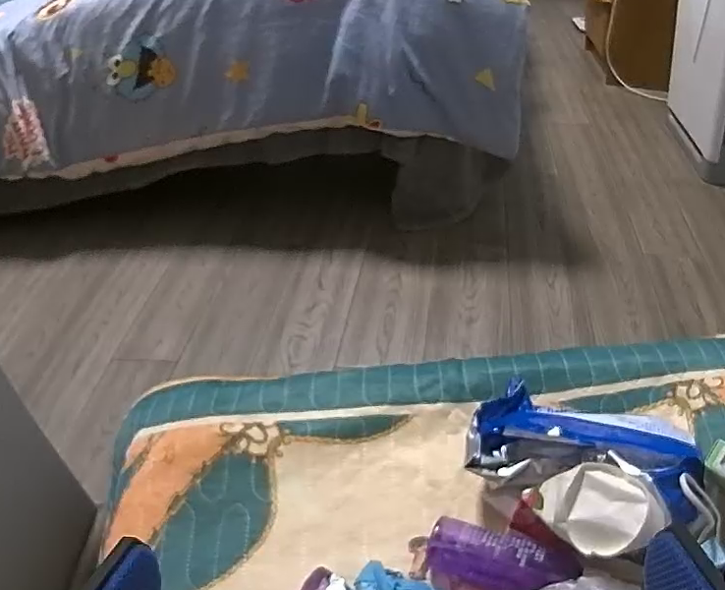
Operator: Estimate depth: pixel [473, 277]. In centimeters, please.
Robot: 94.0 cm
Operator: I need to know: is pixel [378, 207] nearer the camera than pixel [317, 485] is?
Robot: no
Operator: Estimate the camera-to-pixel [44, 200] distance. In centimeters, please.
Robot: 118.8 cm
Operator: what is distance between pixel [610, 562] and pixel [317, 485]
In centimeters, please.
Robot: 19.4 cm
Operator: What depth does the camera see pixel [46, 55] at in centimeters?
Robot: 99.9 cm
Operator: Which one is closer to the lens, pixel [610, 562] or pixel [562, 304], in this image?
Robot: pixel [610, 562]
